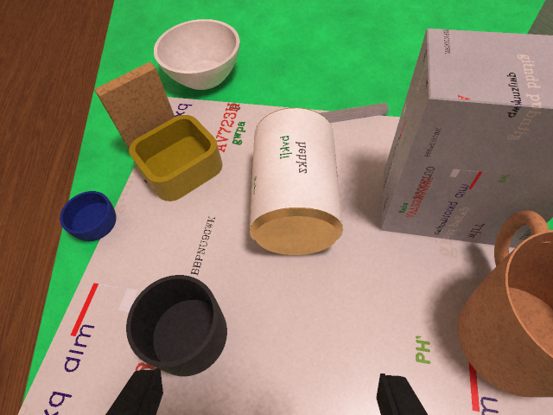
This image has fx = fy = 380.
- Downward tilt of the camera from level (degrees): 58°
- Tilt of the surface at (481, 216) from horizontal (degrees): 90°
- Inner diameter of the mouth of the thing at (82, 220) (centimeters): 4.0 centimetres
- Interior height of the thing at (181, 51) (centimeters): 4.0 centimetres
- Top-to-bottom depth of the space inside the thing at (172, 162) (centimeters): 2.6 centimetres
